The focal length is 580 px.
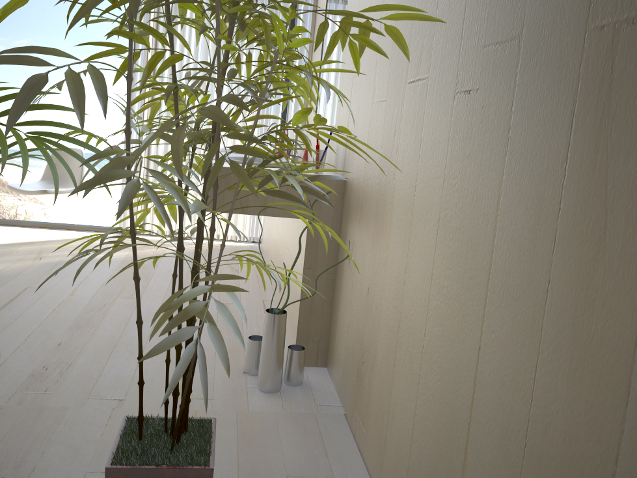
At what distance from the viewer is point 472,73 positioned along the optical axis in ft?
3.70

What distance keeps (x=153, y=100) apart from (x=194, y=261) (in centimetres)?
31

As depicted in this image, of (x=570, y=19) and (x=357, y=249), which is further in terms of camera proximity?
(x=357, y=249)

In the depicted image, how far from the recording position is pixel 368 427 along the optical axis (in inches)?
67.0

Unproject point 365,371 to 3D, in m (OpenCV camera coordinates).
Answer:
(0.14, 0.40, 1.78)

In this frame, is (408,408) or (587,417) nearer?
(587,417)

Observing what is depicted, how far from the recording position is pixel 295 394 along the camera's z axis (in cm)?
210

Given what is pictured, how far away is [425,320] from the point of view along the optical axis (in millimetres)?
1301

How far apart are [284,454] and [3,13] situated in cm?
133

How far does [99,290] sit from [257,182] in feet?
7.24

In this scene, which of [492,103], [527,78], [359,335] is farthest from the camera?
[359,335]

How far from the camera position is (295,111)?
12.9 feet

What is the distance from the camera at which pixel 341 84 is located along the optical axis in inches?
97.7

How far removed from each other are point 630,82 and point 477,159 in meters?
0.41

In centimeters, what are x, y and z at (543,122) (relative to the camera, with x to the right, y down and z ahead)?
(34, -18, 86)

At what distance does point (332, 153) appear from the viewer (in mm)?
2567

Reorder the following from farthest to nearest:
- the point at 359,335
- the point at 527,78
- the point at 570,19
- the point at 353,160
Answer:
1. the point at 353,160
2. the point at 359,335
3. the point at 527,78
4. the point at 570,19

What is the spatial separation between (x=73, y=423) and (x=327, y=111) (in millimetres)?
1762

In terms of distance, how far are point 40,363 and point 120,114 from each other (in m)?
13.1

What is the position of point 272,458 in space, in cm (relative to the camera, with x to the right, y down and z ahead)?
(-13, 62, 168)

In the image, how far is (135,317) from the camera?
273cm

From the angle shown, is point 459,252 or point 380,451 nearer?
point 459,252

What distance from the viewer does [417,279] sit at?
4.50ft
